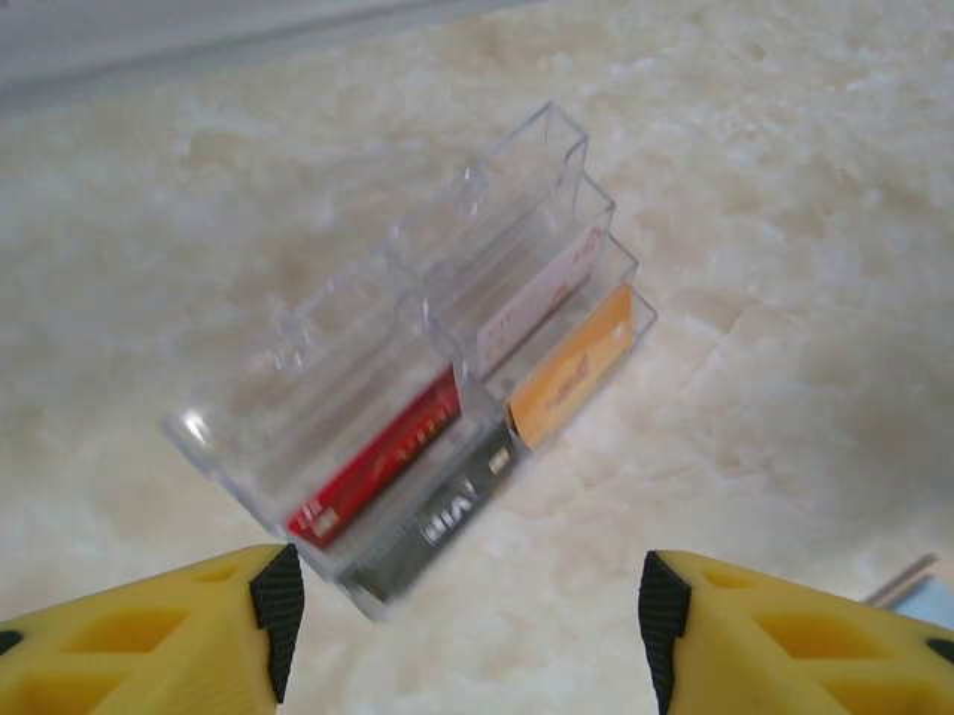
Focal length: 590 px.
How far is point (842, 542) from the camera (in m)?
0.299
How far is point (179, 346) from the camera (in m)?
0.299
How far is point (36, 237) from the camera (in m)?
0.309
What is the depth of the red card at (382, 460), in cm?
22.7
